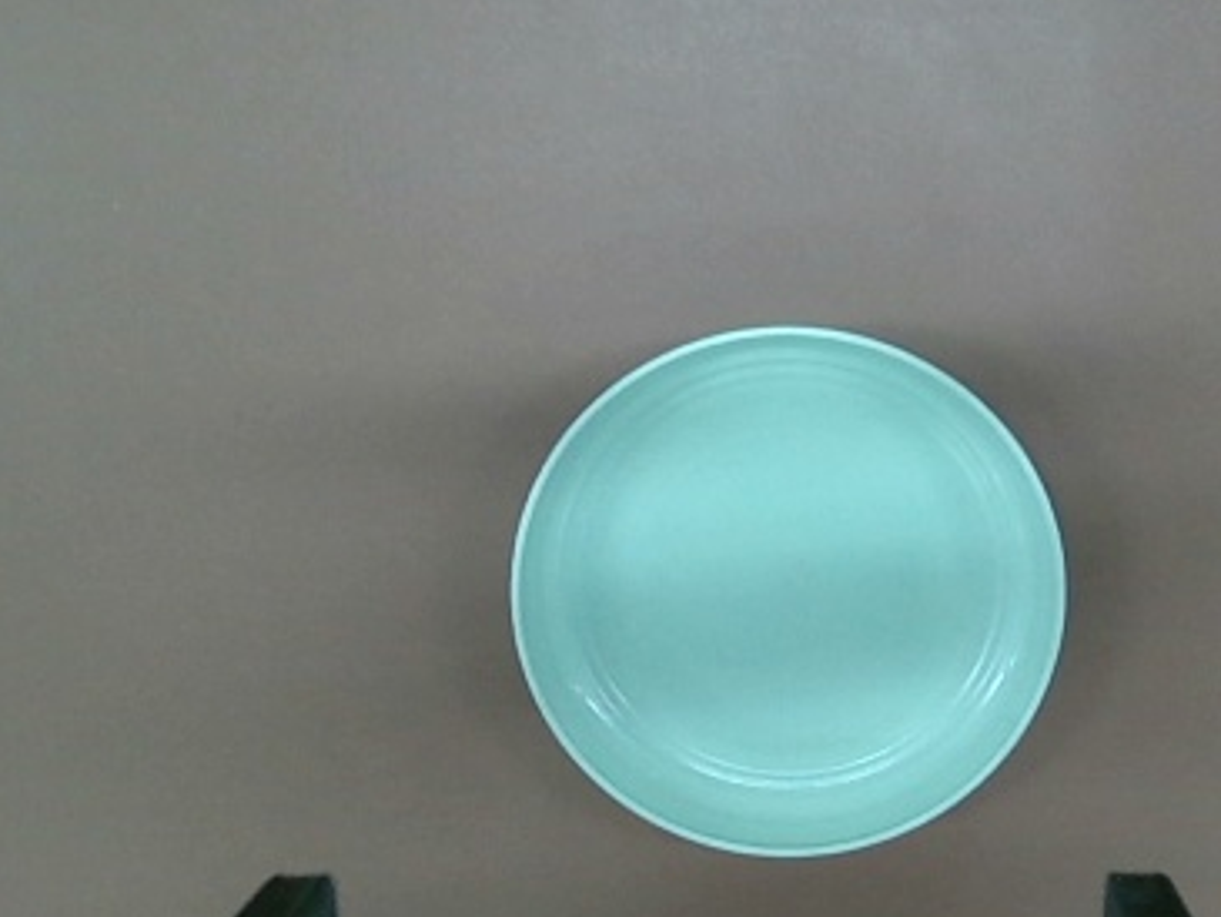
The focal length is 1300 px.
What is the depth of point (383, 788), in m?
0.501
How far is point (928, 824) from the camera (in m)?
0.505
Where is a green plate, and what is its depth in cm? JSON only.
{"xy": [791, 550], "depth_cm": 48.1}
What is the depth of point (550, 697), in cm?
46.7
